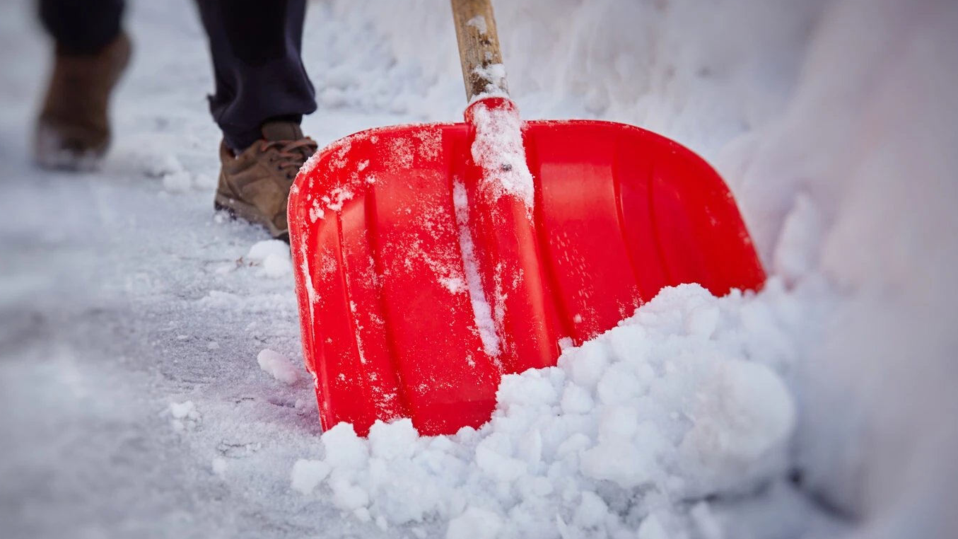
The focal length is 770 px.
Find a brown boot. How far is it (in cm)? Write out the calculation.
Pixel: (80, 108)
Endpoints: (54, 167), (121, 33)
Apparent size = sqrt((121 - 54)**2 + (167 - 33)**2) = 150 px
Physical size ~ 23.0 cm
Distance = focal length * physical size / apparent size = 770 * 23.0 / 150 = 118.1 cm
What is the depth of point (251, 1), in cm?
96.2
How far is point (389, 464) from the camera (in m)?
0.60
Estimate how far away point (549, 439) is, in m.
0.60
